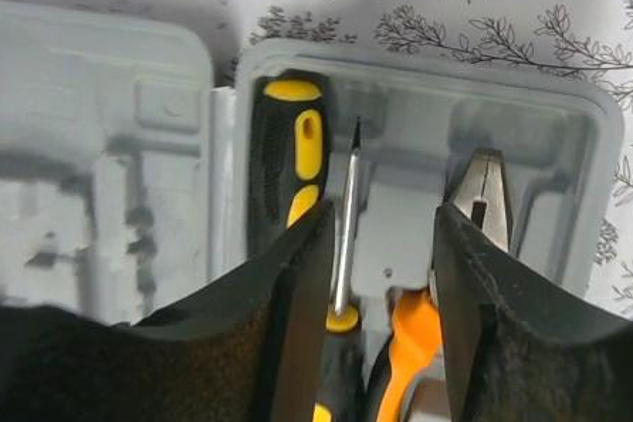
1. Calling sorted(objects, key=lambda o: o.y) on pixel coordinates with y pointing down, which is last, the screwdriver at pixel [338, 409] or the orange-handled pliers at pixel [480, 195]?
the screwdriver
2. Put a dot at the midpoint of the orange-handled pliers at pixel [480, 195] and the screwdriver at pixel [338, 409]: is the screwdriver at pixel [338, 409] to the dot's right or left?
left
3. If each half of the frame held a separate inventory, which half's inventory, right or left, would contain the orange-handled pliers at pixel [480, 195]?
right
